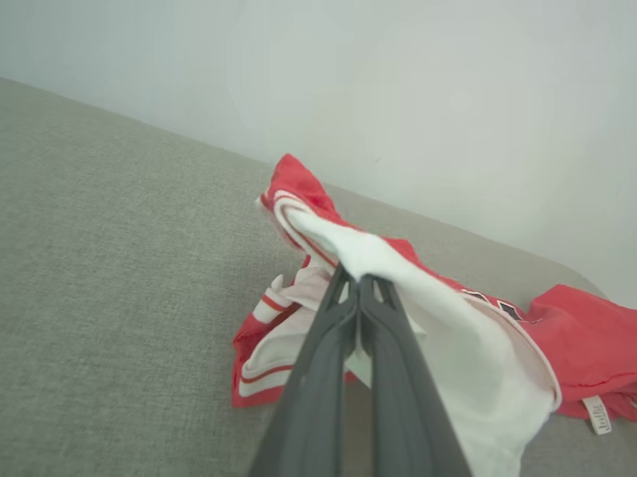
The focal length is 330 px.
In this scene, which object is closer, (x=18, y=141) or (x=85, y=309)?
(x=85, y=309)

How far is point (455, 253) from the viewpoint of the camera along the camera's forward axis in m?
0.405

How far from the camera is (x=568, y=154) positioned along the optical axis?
590 mm

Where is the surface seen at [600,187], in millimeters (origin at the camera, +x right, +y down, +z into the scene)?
(618, -114, 634)

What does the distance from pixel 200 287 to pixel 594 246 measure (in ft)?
3.056

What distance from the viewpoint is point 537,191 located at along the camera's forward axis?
0.637 meters

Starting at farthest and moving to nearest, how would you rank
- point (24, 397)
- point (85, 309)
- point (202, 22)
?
point (202, 22), point (85, 309), point (24, 397)

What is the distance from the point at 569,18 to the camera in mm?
460

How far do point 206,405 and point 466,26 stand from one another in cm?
58.1

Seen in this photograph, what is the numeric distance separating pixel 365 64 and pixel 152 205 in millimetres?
395

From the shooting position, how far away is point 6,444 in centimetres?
13.3

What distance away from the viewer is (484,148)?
1.908 feet

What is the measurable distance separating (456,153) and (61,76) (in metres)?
0.638

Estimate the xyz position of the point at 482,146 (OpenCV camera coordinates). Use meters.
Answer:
(0.307, -0.175, 0.578)

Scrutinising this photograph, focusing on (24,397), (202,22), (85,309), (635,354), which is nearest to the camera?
(24,397)

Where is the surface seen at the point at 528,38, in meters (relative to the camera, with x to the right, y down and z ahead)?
(0.332, -0.320, 0.479)

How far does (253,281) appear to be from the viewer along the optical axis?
24.0 cm

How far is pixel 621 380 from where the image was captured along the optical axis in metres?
0.248

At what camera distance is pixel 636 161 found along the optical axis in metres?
0.601

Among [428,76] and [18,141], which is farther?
[428,76]

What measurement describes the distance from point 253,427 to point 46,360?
0.105m

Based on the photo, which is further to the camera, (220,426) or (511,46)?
(511,46)

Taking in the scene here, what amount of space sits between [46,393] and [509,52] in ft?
2.173
